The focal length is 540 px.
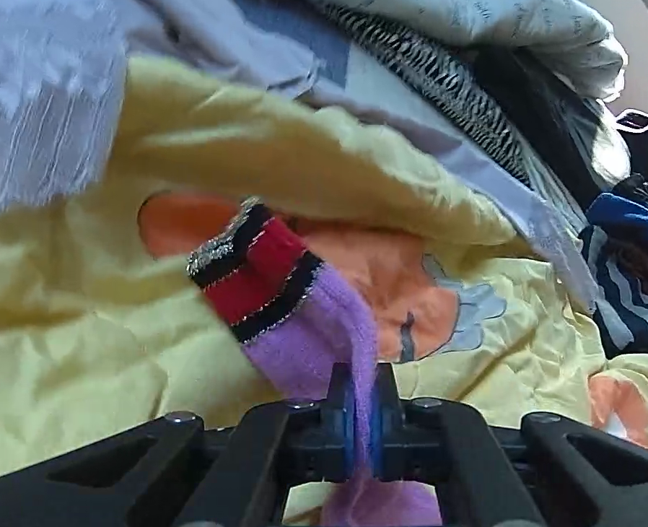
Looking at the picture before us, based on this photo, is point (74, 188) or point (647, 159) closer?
point (74, 188)

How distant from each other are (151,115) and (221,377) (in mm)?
98

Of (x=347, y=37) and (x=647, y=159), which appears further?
(x=647, y=159)

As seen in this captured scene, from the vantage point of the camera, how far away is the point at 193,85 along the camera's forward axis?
0.192m

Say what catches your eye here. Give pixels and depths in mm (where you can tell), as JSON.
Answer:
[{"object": "lilac lace-edged garment", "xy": [21, 76]}, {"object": "striped cuff", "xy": [252, 272], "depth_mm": 152}]

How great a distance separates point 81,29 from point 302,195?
0.389 ft

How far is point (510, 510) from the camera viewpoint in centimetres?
6.4

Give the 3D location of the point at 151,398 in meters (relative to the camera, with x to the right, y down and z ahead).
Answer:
(-0.050, 0.039, 0.148)

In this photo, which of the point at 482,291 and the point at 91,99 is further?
the point at 482,291

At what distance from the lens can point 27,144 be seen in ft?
0.491

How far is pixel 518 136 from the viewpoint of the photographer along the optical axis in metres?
0.595

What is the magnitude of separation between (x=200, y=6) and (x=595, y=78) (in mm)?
737

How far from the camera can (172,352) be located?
164mm

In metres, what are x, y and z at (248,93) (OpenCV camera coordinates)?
(-0.030, -0.066, 0.203)

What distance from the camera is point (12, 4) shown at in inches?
6.58

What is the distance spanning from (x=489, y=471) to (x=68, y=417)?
0.111 metres

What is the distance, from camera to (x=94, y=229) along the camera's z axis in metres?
0.176

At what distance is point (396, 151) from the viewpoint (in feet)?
0.879
